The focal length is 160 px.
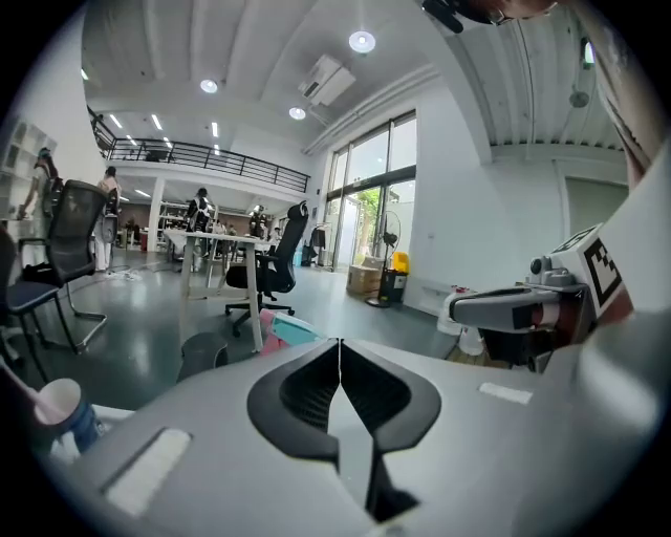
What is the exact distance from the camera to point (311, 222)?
5375 mm

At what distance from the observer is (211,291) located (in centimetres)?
71.9

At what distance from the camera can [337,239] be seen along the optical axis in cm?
466.0

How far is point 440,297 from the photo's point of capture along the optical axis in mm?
2045

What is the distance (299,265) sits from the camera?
4948 millimetres

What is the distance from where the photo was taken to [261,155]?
4614 millimetres

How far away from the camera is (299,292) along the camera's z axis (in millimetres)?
2400

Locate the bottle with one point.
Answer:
(287, 329)

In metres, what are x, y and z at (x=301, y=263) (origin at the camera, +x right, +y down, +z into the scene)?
(-1.245, -0.046, 5.237)

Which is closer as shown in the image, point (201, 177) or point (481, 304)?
point (481, 304)

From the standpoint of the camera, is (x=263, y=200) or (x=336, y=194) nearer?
(x=336, y=194)

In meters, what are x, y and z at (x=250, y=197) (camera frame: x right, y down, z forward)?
(-3.514, -2.688, 5.546)

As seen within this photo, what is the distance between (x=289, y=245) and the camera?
1.277 m

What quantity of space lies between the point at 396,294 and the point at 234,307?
7.590ft

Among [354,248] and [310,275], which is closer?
[310,275]

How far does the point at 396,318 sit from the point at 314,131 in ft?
22.801

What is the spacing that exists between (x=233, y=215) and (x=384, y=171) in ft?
25.793

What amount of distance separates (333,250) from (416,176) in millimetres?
2993
